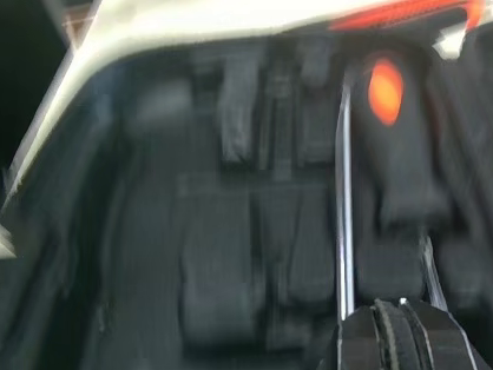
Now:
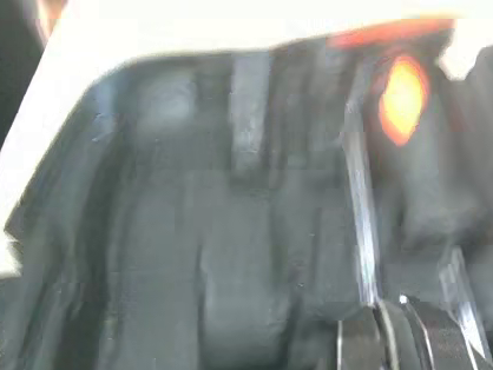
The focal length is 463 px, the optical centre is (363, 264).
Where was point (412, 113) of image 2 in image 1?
[393, 104]
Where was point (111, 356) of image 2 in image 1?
[99, 338]
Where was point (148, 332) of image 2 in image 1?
[134, 316]
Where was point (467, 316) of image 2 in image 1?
[440, 299]
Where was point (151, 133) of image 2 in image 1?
[144, 128]
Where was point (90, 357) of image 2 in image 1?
[79, 339]
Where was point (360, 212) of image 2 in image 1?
[340, 200]
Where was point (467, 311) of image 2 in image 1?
[440, 294]
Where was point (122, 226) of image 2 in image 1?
[113, 217]
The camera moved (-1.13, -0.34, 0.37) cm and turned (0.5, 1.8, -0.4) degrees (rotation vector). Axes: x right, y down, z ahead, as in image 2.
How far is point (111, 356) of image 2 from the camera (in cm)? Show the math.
Same point in image 1: (99, 338)
Lens distortion: small
With the camera's turn undone = (99, 338) rotated by (-0.5, -1.8, 0.4) degrees = (78, 342)
Disparity in x = 78 - 111 = -33 px
Pixels from centre = 78 - 363 = -285 px
Depth = (focal length × move right - pixels from centre × move ahead) / disparity = (463 × (-1.13) - (-285) × 0.37) / (-33) = (-523.19 - (-105.45)) / (-33) = -417.74 / (-33) = 12.7 cm
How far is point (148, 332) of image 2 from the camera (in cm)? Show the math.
Same point in image 1: (134, 316)
Lens distortion: small
With the camera's turn undone = (134, 316) rotated by (-0.5, -1.8, 0.4) degrees = (115, 319)
Disparity in x = 115 - 148 = -33 px
Pixels from centre = 115 - 363 = -248 px
Depth = (focal length × move right - pixels from centre × move ahead) / disparity = (463 × (-1.13) - (-248) × 0.37) / (-33) = (-523.19 - (-91.76)) / (-33) = -431.43 / (-33) = 13.1 cm
